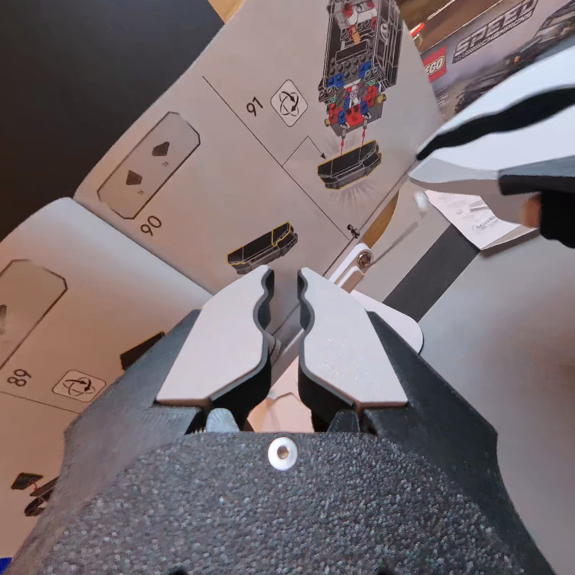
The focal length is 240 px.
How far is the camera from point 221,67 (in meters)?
0.111

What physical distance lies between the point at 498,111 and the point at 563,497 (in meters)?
0.251

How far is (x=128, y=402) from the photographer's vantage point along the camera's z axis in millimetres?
61

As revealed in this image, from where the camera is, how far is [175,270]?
12.3 centimetres

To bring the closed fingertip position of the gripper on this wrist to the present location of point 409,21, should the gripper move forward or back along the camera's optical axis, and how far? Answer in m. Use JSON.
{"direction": "forward", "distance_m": 0.150}

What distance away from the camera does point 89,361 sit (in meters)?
0.106

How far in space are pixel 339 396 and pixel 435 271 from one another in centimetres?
28.0

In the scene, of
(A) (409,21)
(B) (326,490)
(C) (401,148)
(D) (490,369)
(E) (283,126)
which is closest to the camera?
(B) (326,490)

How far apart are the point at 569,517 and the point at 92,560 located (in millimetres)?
275

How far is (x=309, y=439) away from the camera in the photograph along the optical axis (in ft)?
0.168

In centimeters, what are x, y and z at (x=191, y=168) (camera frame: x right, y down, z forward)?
(-4.6, -5.7, 11.6)

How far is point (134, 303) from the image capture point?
0.108 meters

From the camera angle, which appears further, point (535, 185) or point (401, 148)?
point (401, 148)

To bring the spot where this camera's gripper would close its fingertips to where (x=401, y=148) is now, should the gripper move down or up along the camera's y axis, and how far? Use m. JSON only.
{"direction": "up", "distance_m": 0.078}

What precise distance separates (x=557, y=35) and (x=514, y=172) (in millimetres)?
334

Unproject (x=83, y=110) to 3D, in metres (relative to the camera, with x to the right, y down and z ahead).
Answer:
(-0.085, -0.074, 0.101)

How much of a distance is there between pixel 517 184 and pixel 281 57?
12.3 cm

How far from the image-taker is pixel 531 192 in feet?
0.342

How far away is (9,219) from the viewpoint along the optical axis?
0.100 m

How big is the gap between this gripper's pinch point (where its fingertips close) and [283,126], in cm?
7.6

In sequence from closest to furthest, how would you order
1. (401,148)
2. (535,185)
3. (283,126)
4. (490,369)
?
(535,185) → (283,126) → (401,148) → (490,369)

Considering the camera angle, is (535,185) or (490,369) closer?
(535,185)

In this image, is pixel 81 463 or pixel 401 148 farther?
pixel 401 148

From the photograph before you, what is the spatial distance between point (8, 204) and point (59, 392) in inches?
3.20

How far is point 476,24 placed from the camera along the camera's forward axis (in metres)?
0.249

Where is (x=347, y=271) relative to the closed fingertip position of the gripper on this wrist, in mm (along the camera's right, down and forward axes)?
(40, -1, 12)

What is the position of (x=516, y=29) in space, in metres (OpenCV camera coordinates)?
(0.240, -0.271, 0.253)
